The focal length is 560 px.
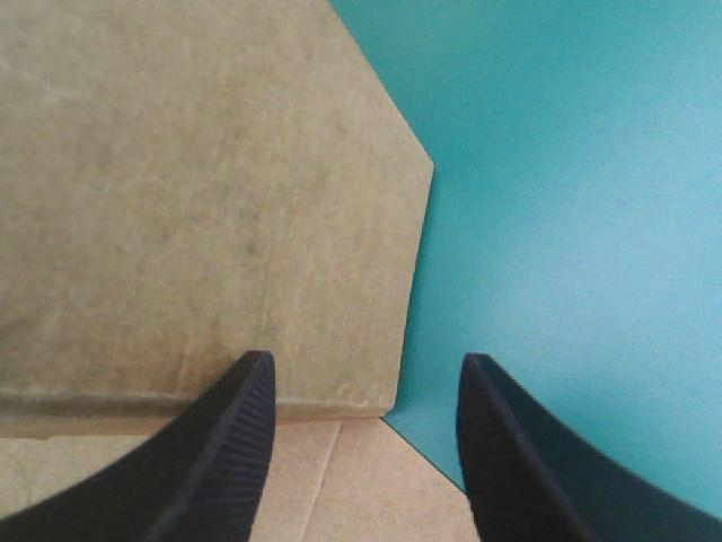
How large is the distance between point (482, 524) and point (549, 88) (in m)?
0.130

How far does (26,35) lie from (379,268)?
0.369 feet

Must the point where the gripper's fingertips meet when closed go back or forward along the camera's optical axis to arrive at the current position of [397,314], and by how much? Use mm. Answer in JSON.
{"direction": "forward", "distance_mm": 63}

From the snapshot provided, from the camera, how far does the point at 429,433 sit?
0.191m

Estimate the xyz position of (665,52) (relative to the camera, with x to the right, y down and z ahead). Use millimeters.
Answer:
(90, -57, 166)

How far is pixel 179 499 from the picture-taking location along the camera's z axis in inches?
2.64

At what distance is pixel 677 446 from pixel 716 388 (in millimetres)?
21

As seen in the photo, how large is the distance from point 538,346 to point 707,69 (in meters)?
0.096

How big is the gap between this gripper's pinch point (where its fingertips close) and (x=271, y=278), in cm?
3.3

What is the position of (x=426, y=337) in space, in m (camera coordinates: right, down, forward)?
(0.023, 0.031, 0.189)

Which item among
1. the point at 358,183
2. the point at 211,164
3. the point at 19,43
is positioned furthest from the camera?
the point at 358,183

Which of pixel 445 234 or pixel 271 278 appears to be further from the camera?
pixel 445 234

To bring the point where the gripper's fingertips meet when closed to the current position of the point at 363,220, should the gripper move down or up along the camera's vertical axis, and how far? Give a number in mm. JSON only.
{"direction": "up", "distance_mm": 39}

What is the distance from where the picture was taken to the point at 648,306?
0.174m

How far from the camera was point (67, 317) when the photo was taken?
8.7 centimetres

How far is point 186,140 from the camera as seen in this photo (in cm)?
10.3

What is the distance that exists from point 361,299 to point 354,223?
2.4 cm

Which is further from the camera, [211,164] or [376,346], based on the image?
[376,346]

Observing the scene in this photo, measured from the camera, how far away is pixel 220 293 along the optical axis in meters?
0.114

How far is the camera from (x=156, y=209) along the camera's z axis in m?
0.099

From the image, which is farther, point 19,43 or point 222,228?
point 222,228

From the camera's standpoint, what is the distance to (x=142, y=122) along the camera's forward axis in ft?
0.313

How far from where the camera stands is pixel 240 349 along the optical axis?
12.0 centimetres

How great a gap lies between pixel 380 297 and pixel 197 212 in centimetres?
8.0

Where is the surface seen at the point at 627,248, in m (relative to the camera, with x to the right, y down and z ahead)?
(0.083, 0.001, 0.174)

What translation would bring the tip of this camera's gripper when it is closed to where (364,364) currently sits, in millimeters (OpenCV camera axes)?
(0, 4, 46)

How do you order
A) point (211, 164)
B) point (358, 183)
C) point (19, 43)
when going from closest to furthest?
point (19, 43)
point (211, 164)
point (358, 183)
